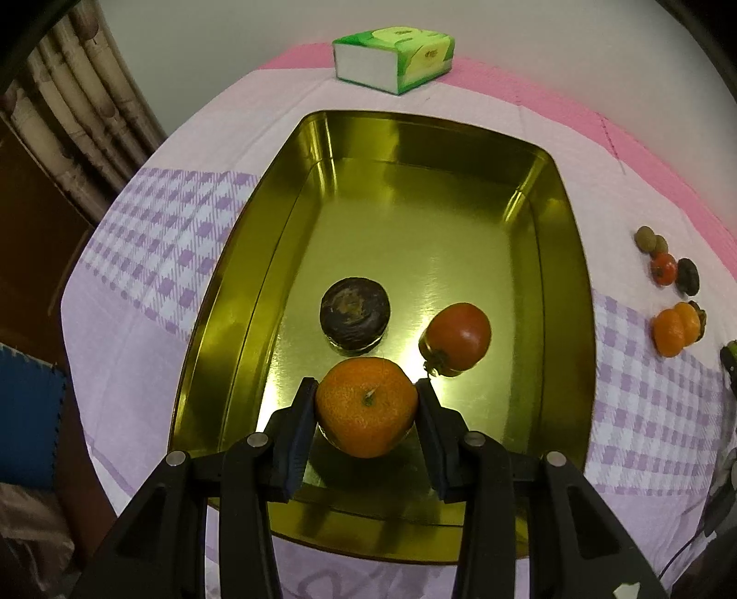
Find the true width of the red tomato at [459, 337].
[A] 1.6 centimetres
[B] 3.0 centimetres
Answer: B
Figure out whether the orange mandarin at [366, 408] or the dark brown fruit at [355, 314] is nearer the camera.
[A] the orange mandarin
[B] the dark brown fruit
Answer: A
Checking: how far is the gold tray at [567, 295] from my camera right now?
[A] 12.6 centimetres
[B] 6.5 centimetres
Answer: A
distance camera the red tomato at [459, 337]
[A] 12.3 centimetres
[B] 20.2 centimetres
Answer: A
